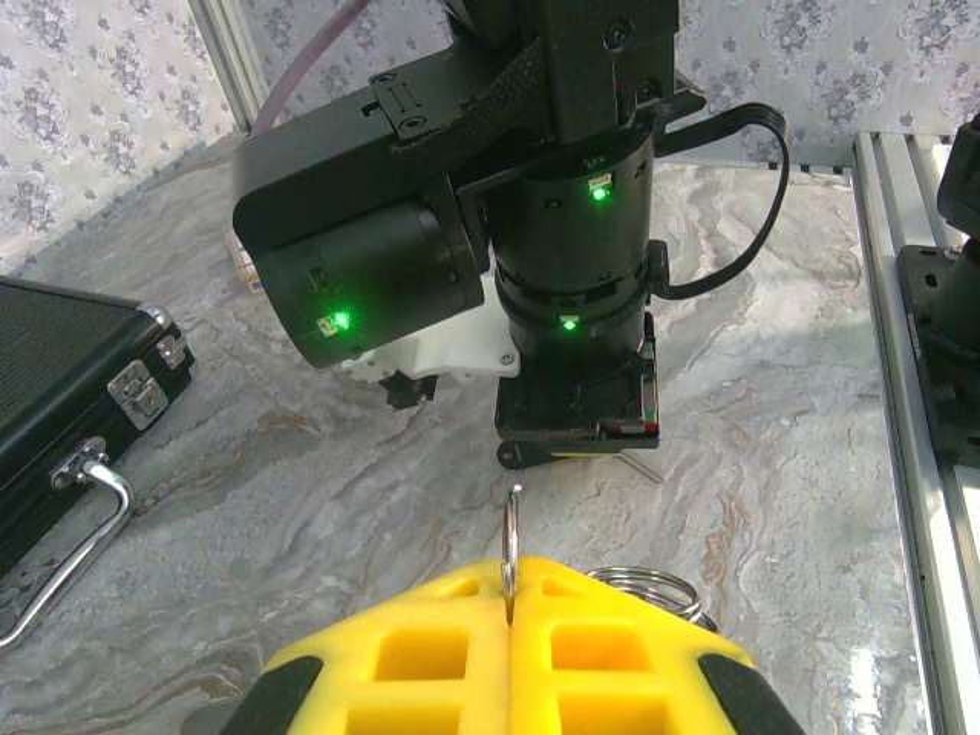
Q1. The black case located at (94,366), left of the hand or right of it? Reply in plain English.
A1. Hmm, left.

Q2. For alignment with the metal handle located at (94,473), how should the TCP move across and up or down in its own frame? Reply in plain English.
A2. Go 0.231 meters left and 0.126 meters down.

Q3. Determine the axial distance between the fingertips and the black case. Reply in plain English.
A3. About 0.240 meters.

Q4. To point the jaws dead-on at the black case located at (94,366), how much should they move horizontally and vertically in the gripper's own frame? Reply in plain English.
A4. Go 0.238 meters left and 0.076 meters down.

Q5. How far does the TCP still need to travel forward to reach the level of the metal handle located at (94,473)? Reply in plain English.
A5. That'd be 0.205 meters.

